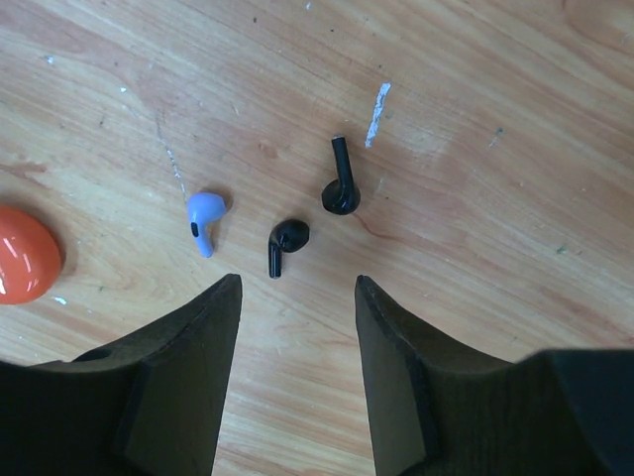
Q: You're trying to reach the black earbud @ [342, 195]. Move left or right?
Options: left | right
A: right
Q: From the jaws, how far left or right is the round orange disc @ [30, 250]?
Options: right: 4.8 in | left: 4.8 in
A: left: 4.8 in
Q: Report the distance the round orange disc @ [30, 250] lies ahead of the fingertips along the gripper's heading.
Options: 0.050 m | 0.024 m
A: 0.024 m
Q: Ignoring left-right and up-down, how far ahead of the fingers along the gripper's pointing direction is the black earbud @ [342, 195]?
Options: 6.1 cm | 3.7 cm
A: 3.7 cm
